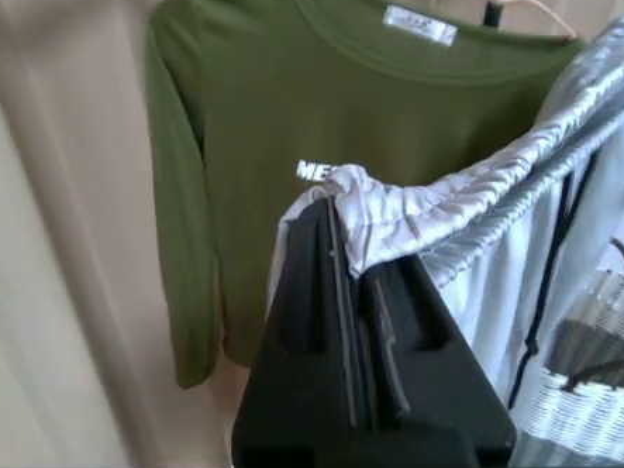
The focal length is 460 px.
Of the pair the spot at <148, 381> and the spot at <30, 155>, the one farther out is the spot at <148, 381>.
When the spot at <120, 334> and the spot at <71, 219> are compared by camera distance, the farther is the spot at <120, 334>.
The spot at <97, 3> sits 17in from the camera.
